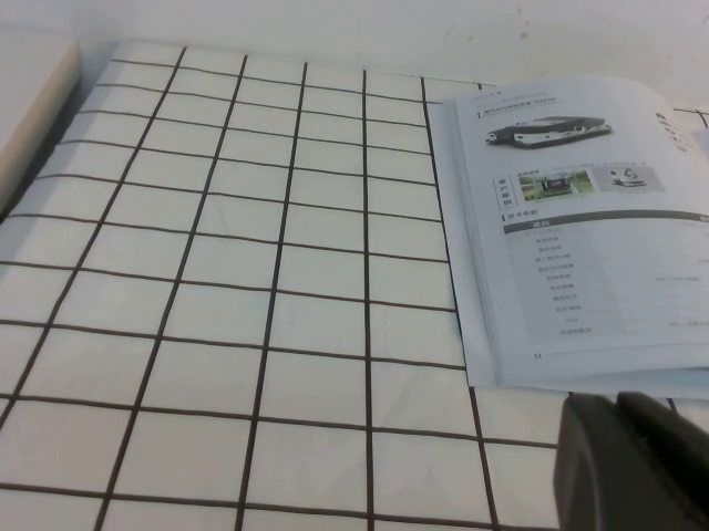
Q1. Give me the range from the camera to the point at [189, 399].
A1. 30.1 cm

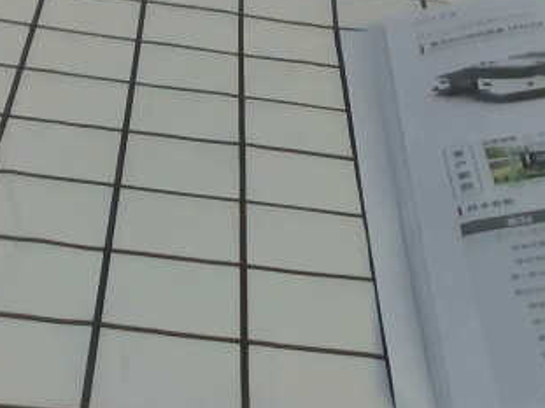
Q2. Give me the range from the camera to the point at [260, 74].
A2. 51.1 cm

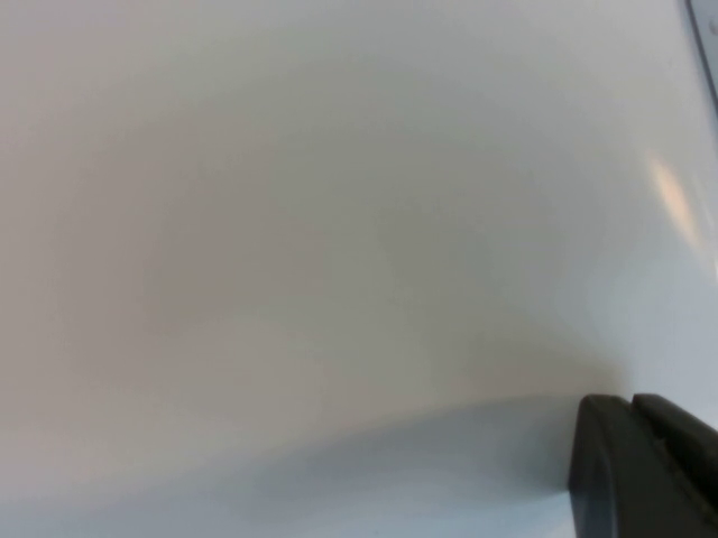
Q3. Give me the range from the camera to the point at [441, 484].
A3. 11.5 cm

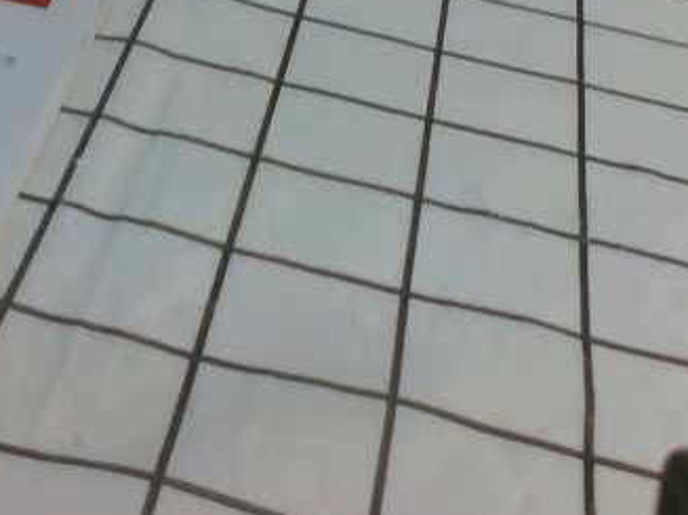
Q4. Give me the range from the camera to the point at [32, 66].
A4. 37.0 cm

